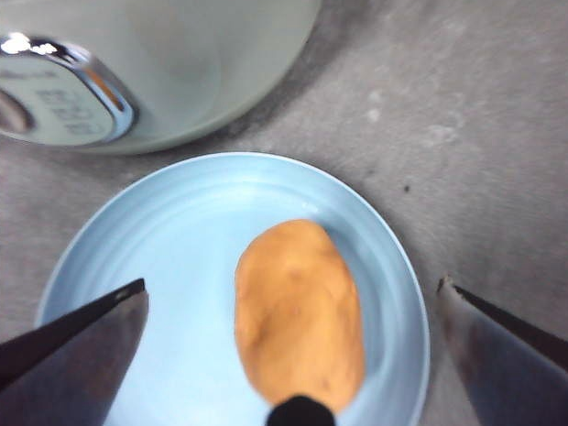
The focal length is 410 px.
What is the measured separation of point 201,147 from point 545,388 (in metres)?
0.23

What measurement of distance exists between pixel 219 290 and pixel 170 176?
2.85 inches

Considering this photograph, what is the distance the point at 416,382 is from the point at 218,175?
0.505ft

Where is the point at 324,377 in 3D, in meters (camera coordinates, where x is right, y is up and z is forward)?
(0.017, -0.069, 0.174)

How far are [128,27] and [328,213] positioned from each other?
13.5cm

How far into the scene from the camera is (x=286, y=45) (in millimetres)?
235

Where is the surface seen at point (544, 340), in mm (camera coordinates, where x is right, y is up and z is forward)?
(59, -29, 93)

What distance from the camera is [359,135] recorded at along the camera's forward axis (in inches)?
10.46

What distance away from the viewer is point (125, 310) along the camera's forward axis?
113 millimetres

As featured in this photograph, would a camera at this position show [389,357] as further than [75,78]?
Yes

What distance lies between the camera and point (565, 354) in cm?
8.7

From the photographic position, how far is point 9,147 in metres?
0.29

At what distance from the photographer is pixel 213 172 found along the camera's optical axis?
0.24 m

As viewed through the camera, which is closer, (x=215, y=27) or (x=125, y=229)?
(x=215, y=27)

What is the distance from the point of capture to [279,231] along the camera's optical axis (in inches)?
7.75

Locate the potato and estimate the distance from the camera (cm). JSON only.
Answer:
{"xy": [300, 313], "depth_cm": 17.5}

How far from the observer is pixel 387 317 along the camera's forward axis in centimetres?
22.1

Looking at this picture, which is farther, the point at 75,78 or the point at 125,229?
the point at 125,229
